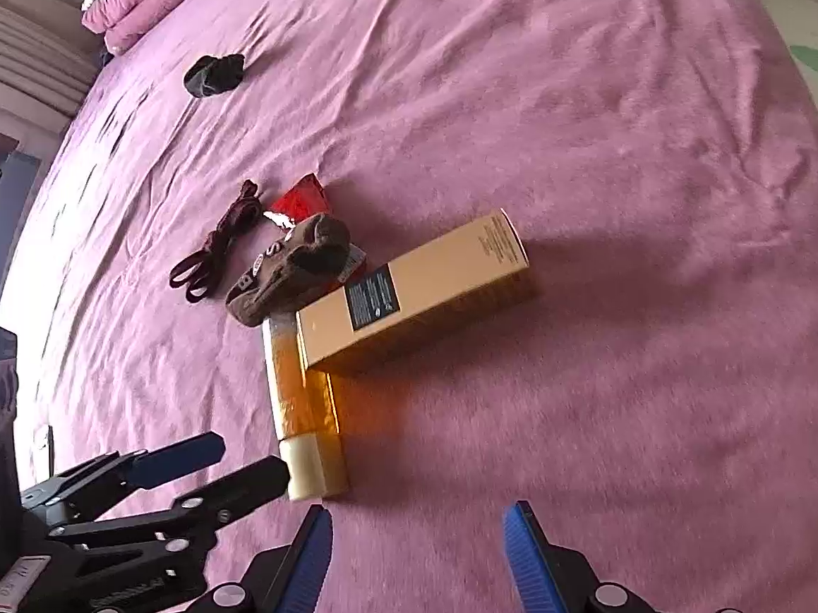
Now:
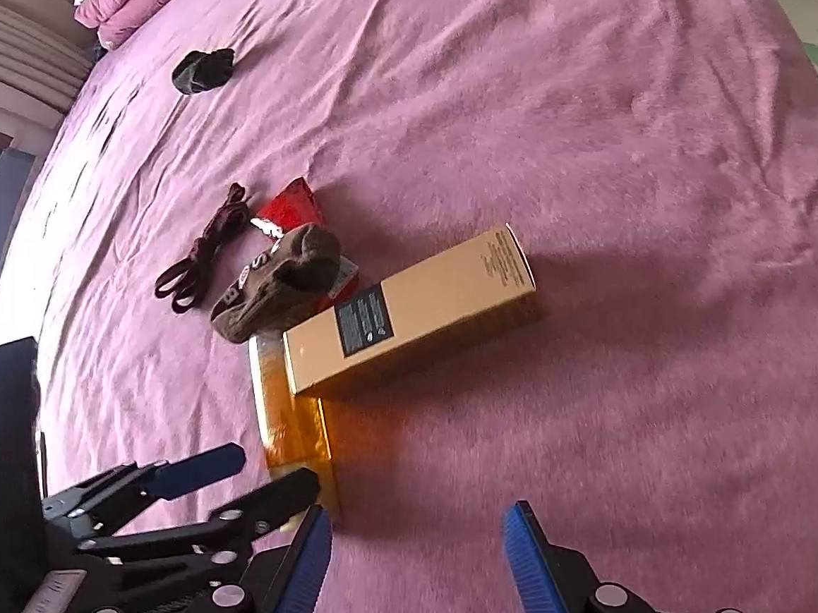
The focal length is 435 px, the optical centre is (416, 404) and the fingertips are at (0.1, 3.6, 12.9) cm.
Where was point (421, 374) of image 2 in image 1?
[424, 350]
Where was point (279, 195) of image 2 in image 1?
[290, 190]
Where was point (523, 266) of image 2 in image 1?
[517, 245]
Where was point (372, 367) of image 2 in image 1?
[379, 342]
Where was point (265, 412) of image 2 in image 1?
[277, 388]
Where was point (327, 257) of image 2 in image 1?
[337, 243]
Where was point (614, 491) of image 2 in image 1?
[606, 454]
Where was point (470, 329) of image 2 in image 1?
[469, 305]
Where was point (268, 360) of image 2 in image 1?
[281, 339]
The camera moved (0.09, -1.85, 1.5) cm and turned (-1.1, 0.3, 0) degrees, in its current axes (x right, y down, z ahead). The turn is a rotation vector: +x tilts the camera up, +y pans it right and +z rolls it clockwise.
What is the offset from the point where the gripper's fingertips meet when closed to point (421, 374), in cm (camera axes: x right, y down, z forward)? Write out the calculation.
In image 1: (424, 350)
Lens distortion: small
Corrected for the turn = (424, 350) rotated by (1.1, -0.3, 0) degrees = (422, 342)
Disparity in y = 342 - 374 = -32 px
Pixels from centre = 342 - 404 = -62 px
Depth = (focal length × move down - pixels from centre × move ahead) / disparity = (435 × (-1.85) - (-62) × 1.5) / (-32) = (-804.75 - (-93)) / (-32) = -711.75 / (-32) = 22.2 cm
Right of the camera = (x - centre x) × depth / focal length = (421 - 416) × 22.2 / 435 = 0.3 cm
Down from the camera = (y - centre y) × depth / focal length = (374 - 404) × 22.2 / 435 = -1.5 cm
Offset = (right, down, depth) - fingertips = (0.3, -1.5, 22.2) - (0.1, 3.6, 12.9) = (0.2, -5.1, 9.3) cm
Between the fingers? no
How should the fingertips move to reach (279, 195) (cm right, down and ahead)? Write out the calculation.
In image 1: (290, 190)
Lens distortion: too large to triangulate
Estimated depth ≈ 25.5 cm
Right of the camera ≈ -9.1 cm
Down from the camera ≈ -13.9 cm
Offset = (right, down, depth) - fingertips = (-9.1, -13.9, 25.5) - (0.1, 3.6, 12.9) = (-9.2, -17.5, 12.6) cm
Between the fingers? no
